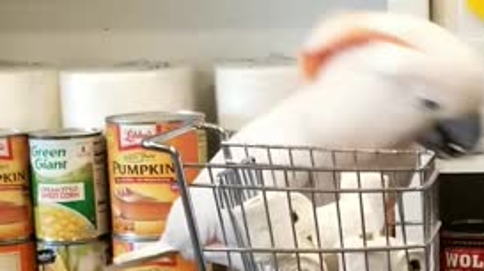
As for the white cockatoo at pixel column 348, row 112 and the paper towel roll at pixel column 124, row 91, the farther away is the paper towel roll.
